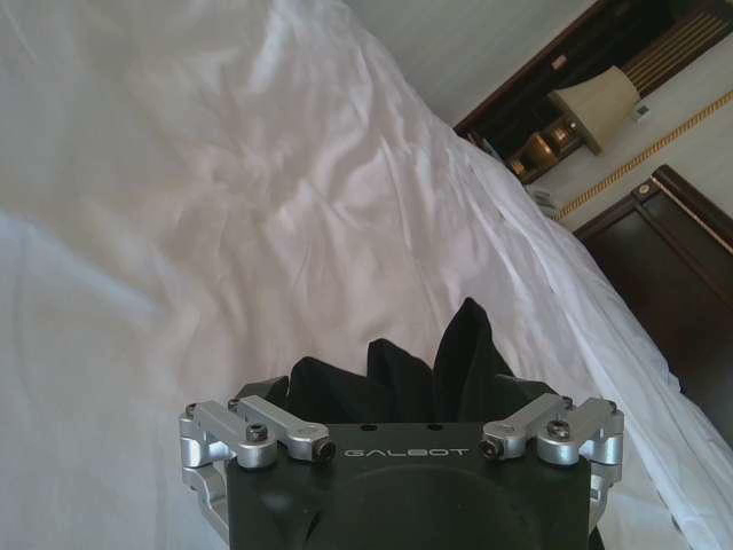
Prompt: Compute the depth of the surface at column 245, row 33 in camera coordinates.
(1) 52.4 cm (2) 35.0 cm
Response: (1)

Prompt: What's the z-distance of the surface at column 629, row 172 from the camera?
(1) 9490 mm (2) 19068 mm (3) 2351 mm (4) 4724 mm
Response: (3)

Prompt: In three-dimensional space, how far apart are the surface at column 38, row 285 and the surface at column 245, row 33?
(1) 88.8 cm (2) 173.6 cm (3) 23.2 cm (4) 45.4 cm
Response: (4)

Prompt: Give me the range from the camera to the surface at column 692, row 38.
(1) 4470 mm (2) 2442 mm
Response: (2)

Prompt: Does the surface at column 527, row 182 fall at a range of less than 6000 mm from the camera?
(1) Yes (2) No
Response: (1)

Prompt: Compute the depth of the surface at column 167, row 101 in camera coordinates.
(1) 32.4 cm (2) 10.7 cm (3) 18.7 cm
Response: (1)

